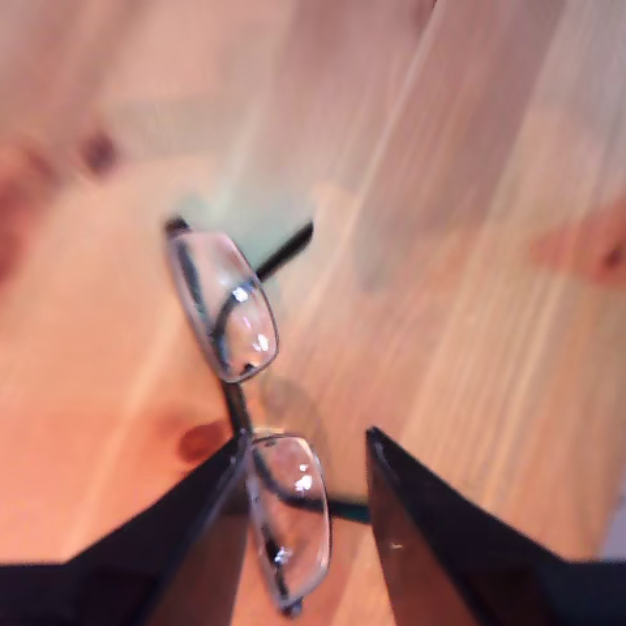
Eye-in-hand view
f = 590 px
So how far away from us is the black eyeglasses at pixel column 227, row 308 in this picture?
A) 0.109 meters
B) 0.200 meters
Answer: B
